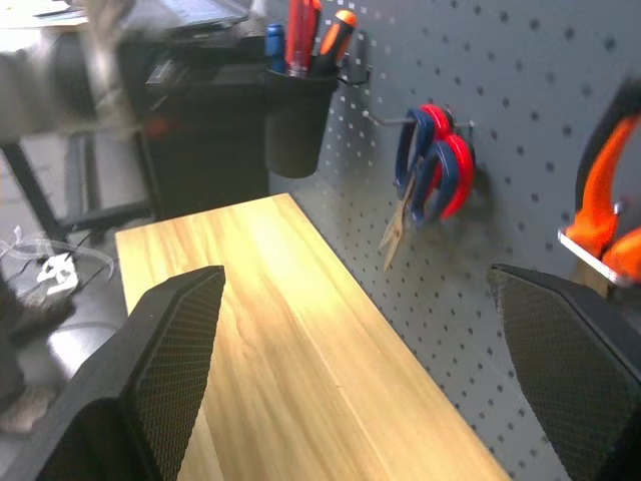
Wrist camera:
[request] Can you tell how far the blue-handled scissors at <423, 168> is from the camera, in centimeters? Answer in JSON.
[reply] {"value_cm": 27.5}
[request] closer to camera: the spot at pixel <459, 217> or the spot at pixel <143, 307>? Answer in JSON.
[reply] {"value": "spot at pixel <143, 307>"}
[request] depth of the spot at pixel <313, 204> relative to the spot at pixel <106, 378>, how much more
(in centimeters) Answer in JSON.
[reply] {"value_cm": 55.6}
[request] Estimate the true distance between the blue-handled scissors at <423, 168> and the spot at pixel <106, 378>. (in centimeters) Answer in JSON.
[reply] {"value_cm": 25.1}
